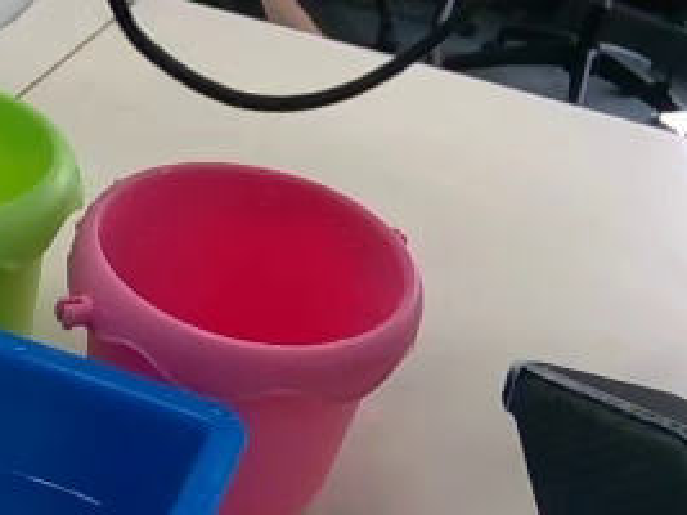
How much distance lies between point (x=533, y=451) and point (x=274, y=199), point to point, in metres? ~0.29 metres
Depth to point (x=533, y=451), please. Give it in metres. ~0.10 metres
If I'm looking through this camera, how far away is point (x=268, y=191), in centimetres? ~38 centimetres
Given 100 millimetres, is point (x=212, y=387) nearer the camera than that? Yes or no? no
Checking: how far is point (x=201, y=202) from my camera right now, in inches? ~15 inches
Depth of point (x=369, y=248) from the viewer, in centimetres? ~37 centimetres
